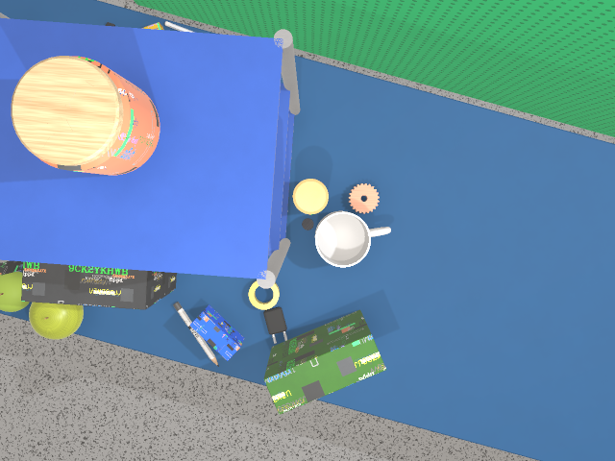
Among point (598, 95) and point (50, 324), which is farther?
point (598, 95)

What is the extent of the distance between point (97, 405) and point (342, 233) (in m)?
1.252

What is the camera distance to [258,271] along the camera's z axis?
0.651m

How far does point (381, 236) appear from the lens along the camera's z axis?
3.834 feet

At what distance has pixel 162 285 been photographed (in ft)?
3.490

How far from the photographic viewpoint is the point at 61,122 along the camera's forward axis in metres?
0.514

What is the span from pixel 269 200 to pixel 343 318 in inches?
21.57

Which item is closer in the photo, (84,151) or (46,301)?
(84,151)

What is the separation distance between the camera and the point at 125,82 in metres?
0.558

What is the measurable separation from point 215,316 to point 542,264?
549 mm

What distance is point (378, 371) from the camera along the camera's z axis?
3.166 ft

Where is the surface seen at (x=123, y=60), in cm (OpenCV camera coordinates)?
(-16.9, -15.6, 64.2)

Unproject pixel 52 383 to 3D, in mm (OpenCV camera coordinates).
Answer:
(-757, 454, 2077)

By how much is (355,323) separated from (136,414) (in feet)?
4.017

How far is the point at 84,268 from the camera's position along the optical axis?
3.127ft

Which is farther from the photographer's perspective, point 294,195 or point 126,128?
point 294,195

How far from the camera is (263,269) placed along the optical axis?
65.1cm
